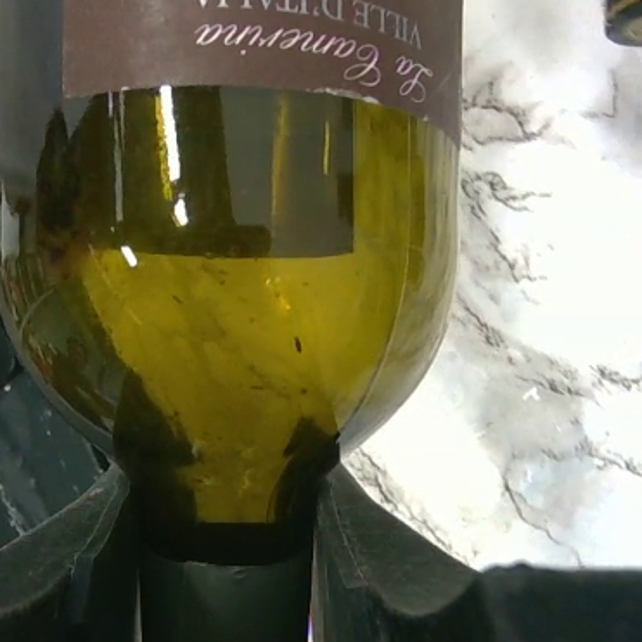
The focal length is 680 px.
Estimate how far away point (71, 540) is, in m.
0.092
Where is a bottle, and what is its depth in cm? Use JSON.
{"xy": [227, 127], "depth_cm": 7.8}
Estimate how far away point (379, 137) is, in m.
0.085
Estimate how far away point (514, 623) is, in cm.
3.3
